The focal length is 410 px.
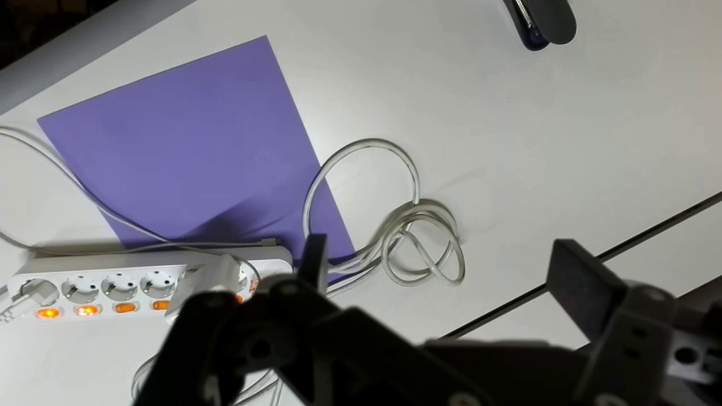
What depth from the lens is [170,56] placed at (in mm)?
435

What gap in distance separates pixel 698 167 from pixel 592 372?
0.708 meters

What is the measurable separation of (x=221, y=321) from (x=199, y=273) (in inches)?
16.10

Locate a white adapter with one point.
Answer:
(205, 282)

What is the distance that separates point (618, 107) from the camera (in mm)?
551

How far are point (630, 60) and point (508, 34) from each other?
174mm

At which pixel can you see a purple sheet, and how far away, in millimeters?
(192, 146), 476 millimeters

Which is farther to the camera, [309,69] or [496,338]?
[496,338]

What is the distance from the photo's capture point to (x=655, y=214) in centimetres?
63.5

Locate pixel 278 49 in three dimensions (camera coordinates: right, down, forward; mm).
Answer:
(-92, -170, 451)

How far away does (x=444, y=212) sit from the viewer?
56.5 centimetres

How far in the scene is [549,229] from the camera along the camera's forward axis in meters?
0.611

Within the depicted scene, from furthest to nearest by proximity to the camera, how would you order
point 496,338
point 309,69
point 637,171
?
point 496,338 → point 637,171 → point 309,69

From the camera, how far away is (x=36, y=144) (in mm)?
447

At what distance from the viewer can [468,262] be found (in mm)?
609

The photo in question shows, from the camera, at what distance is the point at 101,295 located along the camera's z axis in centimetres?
48.8

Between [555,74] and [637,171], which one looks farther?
[637,171]

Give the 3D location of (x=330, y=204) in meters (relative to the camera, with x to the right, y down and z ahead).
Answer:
(-0.042, -0.001, 0.535)

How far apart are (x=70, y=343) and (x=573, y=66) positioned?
2.441 ft
